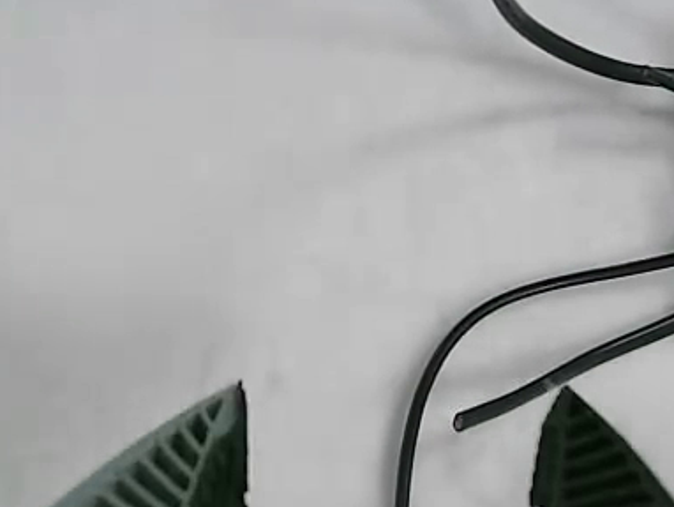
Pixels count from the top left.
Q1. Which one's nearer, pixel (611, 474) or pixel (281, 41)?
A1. pixel (611, 474)

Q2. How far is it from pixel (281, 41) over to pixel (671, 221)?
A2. approx. 11.1 centimetres

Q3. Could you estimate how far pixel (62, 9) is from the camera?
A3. approx. 20.6 centimetres

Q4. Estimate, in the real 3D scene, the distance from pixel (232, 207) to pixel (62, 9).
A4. approx. 7.0 centimetres

